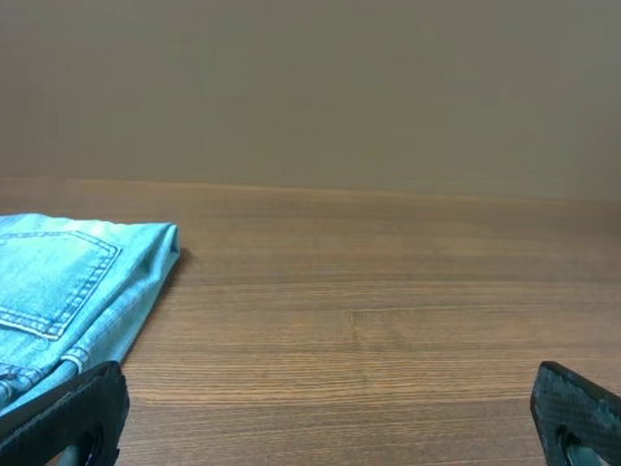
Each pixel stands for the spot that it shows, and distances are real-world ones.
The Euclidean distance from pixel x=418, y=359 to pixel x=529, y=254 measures 254 mm.
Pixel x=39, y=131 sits 560 mm from the camera.
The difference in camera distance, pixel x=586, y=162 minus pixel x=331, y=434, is 359 mm.
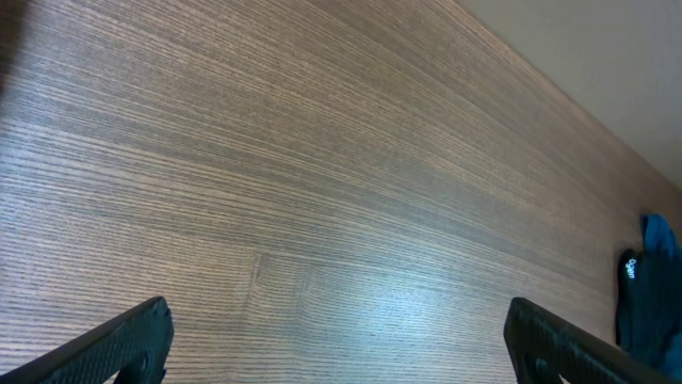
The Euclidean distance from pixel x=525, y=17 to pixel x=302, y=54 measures 255 mm.
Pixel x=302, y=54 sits 249 mm from the camera.
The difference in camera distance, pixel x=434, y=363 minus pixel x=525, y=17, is -62 mm.
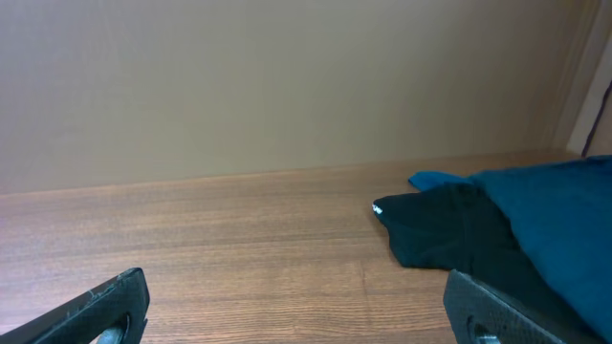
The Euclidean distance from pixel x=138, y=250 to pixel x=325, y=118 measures 381 mm.
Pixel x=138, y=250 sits 428 mm from the camera.
